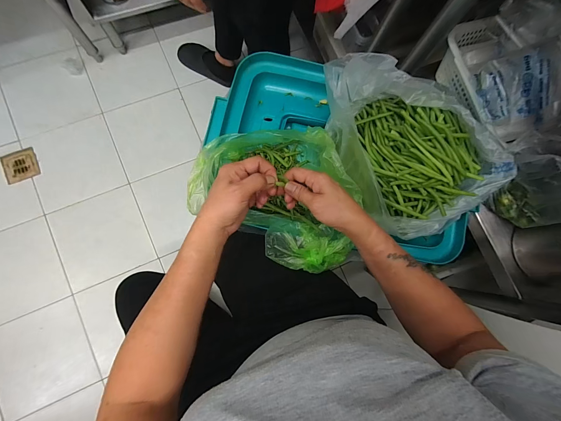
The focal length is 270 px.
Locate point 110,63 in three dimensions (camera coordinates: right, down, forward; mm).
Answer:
(-681, -591, 1107)

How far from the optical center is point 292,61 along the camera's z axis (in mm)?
521

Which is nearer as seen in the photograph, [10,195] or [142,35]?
[10,195]

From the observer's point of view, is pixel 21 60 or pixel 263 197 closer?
pixel 263 197

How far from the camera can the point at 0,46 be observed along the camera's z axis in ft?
3.67

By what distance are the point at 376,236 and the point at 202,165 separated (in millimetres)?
276

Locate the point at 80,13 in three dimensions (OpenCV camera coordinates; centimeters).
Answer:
(-70.5, -69.8, 97.7)

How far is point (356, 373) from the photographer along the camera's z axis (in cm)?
21.4

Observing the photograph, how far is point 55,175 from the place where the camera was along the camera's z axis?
3.364ft

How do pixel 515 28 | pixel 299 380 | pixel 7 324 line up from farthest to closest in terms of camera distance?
pixel 7 324 → pixel 515 28 → pixel 299 380

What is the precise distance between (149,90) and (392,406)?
1.25m

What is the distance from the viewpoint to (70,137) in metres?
1.05

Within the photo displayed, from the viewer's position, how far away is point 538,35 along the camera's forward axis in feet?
1.61

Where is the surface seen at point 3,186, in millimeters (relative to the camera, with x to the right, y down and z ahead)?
(-996, -88, 998)

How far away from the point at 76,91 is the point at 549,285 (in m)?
1.56

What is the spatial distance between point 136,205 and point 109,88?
1.607 feet

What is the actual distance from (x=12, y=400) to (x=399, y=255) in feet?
4.29

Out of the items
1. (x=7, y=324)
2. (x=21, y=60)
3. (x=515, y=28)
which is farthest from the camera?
(x=21, y=60)

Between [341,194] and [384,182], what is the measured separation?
142mm

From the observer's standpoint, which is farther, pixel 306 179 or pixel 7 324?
pixel 7 324

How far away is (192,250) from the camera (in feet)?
1.06

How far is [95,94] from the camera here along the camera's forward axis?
3.556ft

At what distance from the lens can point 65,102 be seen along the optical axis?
1.06 metres
